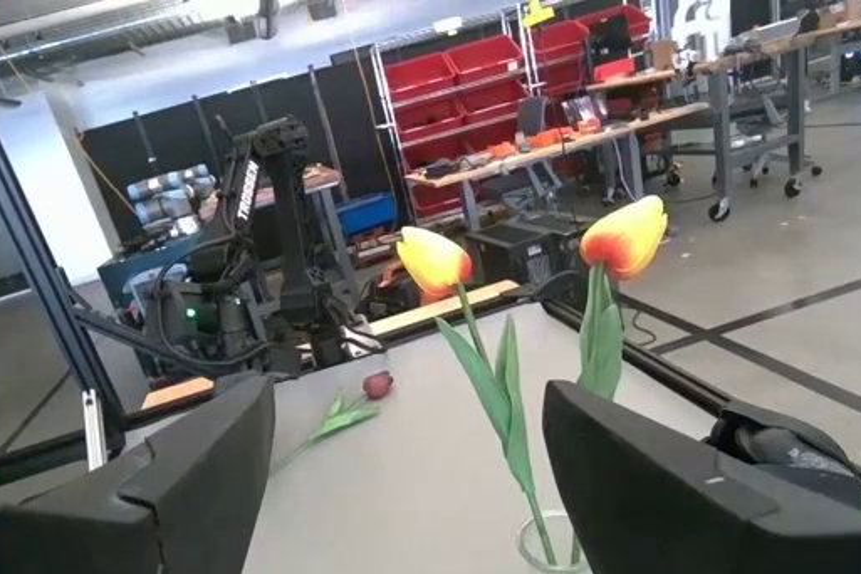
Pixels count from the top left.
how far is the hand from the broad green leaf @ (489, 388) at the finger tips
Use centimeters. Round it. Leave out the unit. 21
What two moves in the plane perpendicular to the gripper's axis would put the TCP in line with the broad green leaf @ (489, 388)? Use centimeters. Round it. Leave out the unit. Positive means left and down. (-6, 10)
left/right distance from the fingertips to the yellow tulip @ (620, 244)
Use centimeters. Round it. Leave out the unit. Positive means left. -11
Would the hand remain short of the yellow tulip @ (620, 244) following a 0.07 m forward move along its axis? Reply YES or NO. YES
